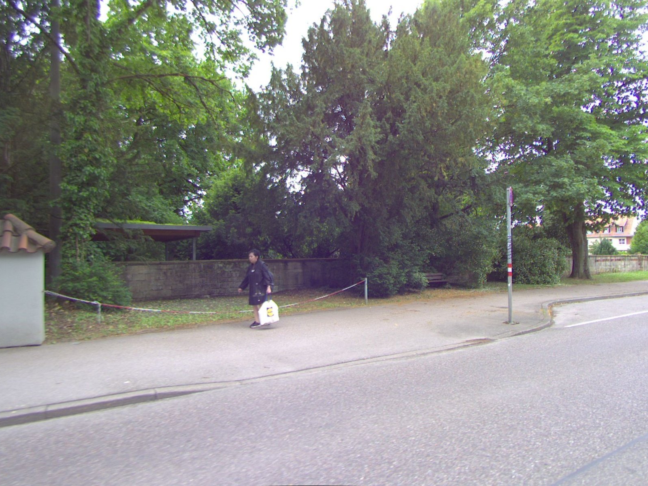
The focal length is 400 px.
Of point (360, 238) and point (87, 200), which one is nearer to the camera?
point (87, 200)

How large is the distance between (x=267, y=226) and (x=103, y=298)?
6.00m

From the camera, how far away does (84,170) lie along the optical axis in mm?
9641

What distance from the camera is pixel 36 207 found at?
10.6 metres

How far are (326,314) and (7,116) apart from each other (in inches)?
279

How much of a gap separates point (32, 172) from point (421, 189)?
42.5 ft

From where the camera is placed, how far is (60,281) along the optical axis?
354 inches

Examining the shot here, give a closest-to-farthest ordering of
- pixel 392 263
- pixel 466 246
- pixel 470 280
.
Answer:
pixel 392 263
pixel 466 246
pixel 470 280

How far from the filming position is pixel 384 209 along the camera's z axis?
15691mm

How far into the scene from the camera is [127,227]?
1319 centimetres

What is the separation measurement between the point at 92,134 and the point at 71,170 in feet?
3.30

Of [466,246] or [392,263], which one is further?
[466,246]

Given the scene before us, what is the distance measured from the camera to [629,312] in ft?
34.3

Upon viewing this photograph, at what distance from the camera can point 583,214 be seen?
22879mm

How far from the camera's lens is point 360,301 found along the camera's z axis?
11800 millimetres

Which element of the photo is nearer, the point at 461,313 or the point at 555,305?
the point at 461,313

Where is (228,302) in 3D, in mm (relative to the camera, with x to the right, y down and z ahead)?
(-2846, 1693, 11794)

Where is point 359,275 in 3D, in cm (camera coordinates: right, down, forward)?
(118, 105, 1344)

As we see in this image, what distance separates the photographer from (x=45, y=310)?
8.68 meters

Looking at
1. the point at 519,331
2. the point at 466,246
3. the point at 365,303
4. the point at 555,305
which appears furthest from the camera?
the point at 466,246

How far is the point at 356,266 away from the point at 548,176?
29.6 feet

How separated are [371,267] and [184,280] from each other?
21.4 feet

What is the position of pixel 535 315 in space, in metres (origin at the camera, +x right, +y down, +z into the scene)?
(4.92, 1.63, 9.40)
